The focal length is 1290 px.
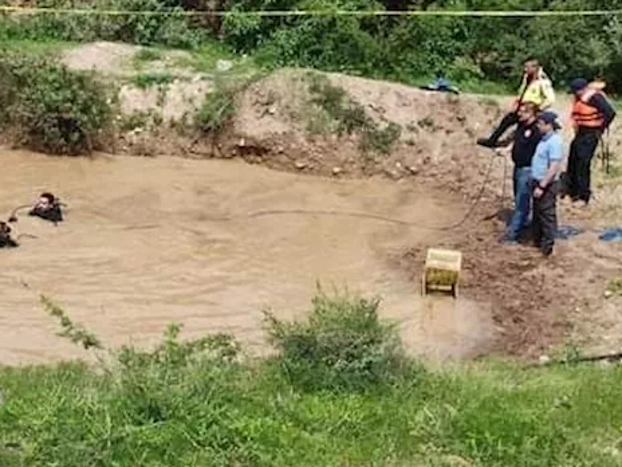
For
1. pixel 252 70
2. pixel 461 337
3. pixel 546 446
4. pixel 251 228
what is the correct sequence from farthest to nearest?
pixel 252 70, pixel 251 228, pixel 461 337, pixel 546 446

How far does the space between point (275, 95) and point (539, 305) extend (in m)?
5.36

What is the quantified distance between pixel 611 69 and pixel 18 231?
8356 mm

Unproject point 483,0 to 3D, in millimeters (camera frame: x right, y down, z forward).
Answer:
(2379, -3259, 18604)

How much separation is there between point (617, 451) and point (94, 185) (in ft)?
26.9

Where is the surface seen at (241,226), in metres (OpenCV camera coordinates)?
(-0.80, -0.09, 14.95)

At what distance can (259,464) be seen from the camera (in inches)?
356

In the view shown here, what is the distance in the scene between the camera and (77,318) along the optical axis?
12.4 meters

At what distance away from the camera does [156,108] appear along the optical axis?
16989 mm

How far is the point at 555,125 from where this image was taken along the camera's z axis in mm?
13743

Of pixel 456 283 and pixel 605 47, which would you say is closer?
pixel 456 283

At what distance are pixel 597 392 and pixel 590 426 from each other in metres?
0.56

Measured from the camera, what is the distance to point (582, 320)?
12.7 metres

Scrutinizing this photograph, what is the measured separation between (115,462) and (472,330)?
4.86 m

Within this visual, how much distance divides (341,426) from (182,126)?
8.04m

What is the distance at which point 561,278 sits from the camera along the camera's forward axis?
535 inches

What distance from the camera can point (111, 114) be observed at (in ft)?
55.1

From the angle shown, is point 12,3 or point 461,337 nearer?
point 461,337

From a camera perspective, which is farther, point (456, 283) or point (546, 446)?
point (456, 283)

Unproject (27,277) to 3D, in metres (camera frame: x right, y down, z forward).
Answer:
(-2.93, 0.45, 13.13)

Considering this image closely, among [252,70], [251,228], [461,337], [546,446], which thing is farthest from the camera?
[252,70]

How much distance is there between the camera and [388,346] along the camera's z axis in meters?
10.5

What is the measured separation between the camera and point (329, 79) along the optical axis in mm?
17090
